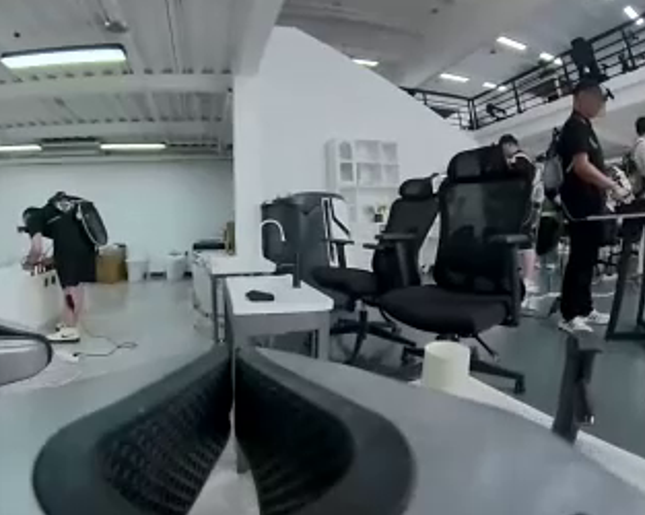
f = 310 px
Question: Check: pixel (409,207) nearer than 1 m to camera?
Answer: No

Question: Distance of pixel (289,172) from the lens? Tell me briefly.
Answer: I'd estimate 3.89 m.

Question: What's the depth of pixel (1,305) in this frame? Tell me briefly.
Answer: Pixel (1,305) sits about 2.06 m away.

Question: Quick one: depth of pixel (246,165)? Tell me briefly.
Answer: Around 3.05 m.

Question: Please tell me whether pixel (200,194) or pixel (345,268) is farther from the camera. Tell me briefly.
Answer: Pixel (200,194) is further away.

Question: Judge whether pixel (116,211) lies more than 7.7 m away from the camera.
Answer: No

